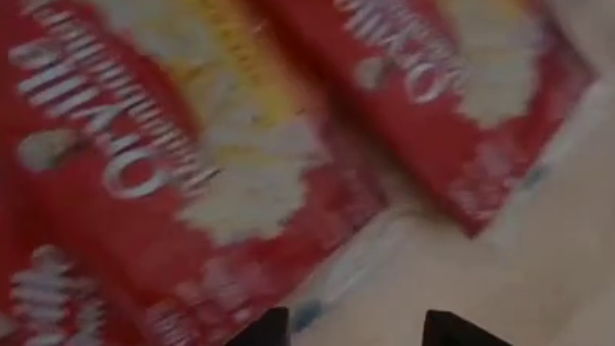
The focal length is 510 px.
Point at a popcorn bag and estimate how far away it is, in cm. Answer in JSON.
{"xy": [169, 144], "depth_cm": 15.8}
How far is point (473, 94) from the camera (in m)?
0.210
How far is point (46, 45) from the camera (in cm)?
14.3
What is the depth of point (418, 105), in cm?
19.9
